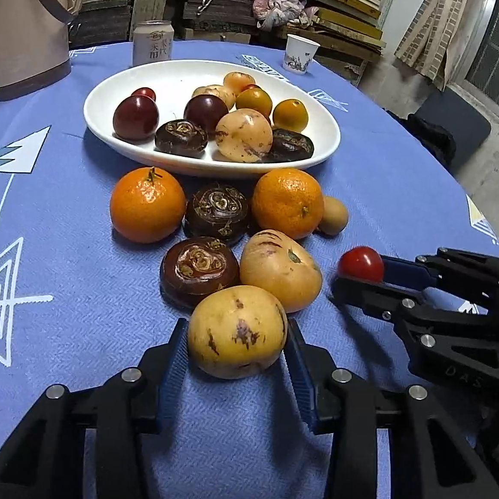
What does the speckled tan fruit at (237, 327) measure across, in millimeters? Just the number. 39
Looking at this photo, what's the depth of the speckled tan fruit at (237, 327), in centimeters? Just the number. 9.2
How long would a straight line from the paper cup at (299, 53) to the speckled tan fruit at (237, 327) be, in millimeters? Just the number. 571
